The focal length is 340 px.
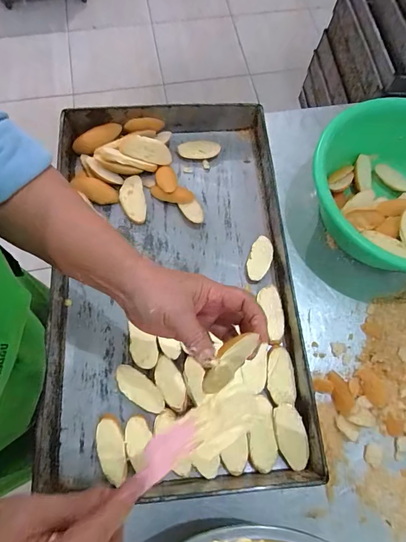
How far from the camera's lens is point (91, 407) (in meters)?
0.51

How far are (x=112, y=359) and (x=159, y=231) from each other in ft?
0.76

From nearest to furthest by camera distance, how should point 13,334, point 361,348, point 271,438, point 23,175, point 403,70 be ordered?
1. point 13,334
2. point 23,175
3. point 271,438
4. point 361,348
5. point 403,70

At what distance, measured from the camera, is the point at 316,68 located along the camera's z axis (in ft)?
3.48

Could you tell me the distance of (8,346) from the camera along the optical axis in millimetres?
246

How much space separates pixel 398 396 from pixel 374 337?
90 mm

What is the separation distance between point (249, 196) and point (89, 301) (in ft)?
1.12

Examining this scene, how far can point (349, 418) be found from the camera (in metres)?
0.50

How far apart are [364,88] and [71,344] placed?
89.5 centimetres

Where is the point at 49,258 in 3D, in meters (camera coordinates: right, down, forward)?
(-0.144, -0.012, 0.323)

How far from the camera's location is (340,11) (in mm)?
936

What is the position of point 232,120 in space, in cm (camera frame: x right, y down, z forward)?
(5.8, -29.1, 66.5)

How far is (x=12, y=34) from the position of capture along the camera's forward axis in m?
2.00

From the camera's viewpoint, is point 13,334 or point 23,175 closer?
point 13,334

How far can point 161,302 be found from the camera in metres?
0.29

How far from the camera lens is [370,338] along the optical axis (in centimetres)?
55.4

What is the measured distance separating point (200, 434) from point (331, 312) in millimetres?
379

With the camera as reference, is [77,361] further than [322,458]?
Yes

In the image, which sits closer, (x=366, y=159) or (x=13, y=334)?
(x=13, y=334)

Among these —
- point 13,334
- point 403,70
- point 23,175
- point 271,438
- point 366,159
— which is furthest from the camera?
point 403,70

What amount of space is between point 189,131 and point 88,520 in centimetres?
64.4

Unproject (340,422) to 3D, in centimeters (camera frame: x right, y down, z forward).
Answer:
(20.1, 22.1, 50.4)

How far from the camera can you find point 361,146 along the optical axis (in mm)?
645
